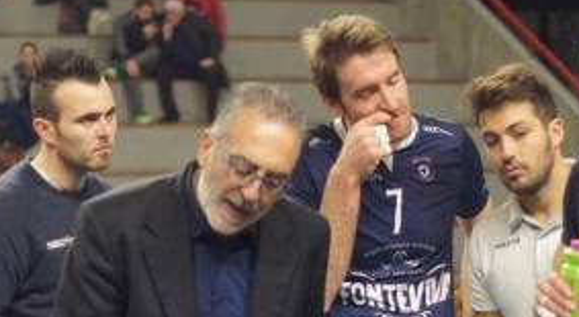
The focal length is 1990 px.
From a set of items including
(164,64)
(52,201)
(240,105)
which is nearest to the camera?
(240,105)

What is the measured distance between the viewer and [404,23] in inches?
948

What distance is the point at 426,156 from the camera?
241 inches

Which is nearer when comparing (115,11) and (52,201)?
(52,201)

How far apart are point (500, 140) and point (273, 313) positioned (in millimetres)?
1330

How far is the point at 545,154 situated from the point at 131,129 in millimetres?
15202

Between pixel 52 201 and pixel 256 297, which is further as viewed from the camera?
pixel 52 201

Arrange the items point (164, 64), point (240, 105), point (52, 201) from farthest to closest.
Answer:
1. point (164, 64)
2. point (52, 201)
3. point (240, 105)

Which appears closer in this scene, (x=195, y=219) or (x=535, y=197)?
(x=195, y=219)

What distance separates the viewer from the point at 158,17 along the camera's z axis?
21.9 meters

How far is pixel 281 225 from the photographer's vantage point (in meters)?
4.85

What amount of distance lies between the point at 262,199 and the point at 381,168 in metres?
1.56

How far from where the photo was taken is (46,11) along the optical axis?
22659mm

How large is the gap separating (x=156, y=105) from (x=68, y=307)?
17.2m

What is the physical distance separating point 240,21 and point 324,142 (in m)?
17.5

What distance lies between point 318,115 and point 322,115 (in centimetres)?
5

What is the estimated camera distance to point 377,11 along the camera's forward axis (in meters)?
23.9

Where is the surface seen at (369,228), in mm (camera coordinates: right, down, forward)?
(242, 211, 6054)

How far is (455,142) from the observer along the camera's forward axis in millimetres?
6186

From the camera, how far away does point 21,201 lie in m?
5.79

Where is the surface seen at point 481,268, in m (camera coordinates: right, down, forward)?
(0.59, 0.34, 6.08)

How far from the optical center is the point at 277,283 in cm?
479

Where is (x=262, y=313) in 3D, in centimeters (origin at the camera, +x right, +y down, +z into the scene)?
(-6, 37, 477)
